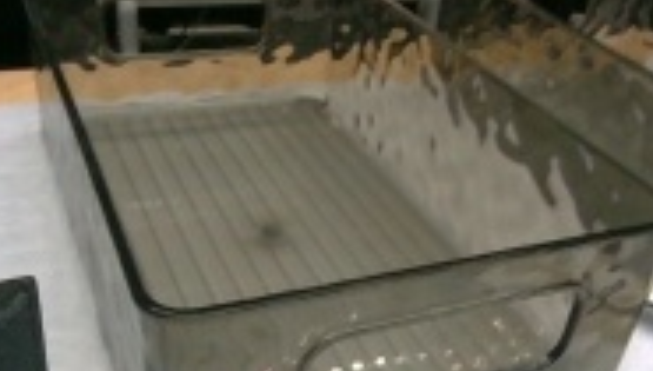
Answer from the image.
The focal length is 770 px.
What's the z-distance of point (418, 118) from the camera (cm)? Approx. 34.7 cm.
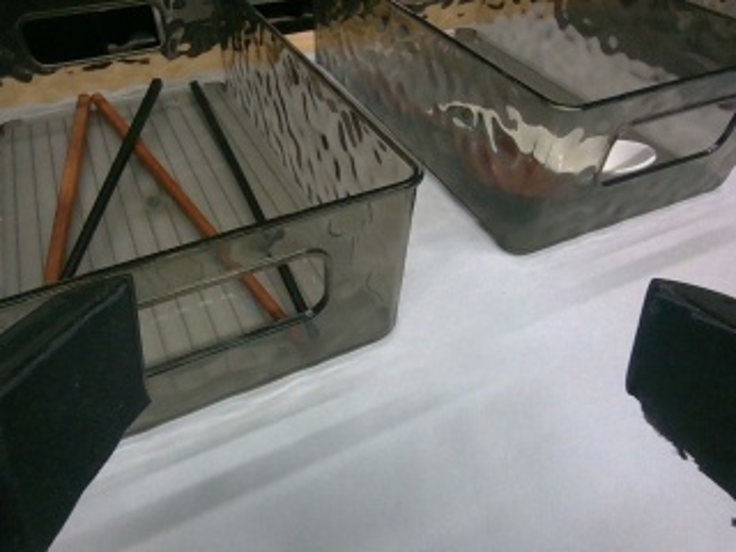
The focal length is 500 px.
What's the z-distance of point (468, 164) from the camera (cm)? Approx. 25.2 cm.
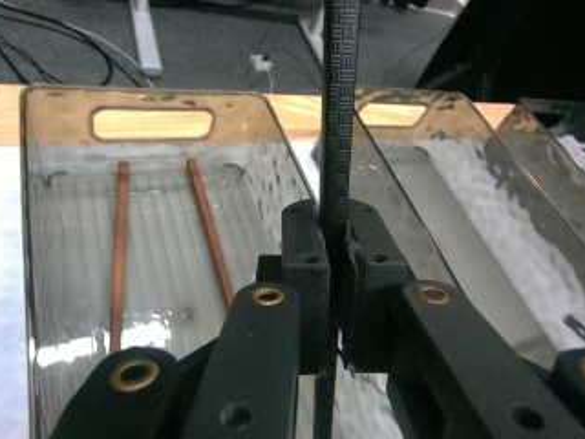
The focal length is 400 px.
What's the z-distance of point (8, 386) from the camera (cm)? Approx. 20.4 cm.
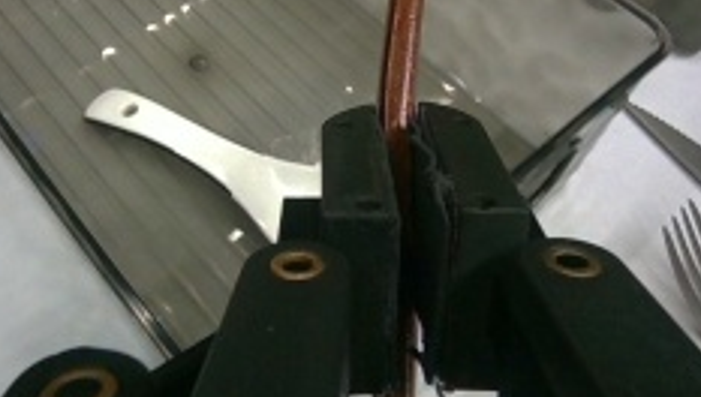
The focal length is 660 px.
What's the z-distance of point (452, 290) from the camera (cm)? Approx. 8.0 cm.
